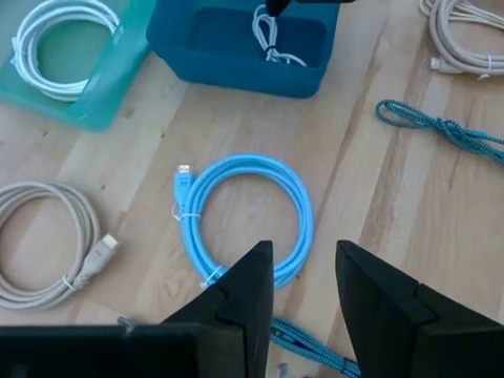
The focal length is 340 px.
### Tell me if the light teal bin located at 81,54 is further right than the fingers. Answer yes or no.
no

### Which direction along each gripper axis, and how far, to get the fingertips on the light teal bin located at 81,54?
left 0.244 metres; up 0.074 metres; forward 0.348 metres

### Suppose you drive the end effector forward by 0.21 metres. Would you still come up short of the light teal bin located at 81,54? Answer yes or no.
yes

